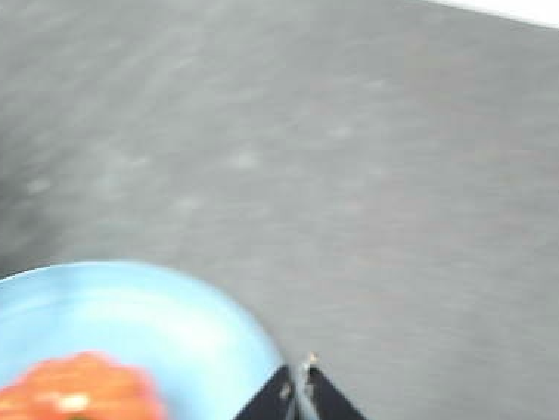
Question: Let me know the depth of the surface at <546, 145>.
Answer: 21.7 inches

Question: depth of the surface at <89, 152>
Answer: 19.0 inches

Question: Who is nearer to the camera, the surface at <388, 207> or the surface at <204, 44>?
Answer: The surface at <388, 207>

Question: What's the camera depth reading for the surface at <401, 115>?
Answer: 22.0 inches

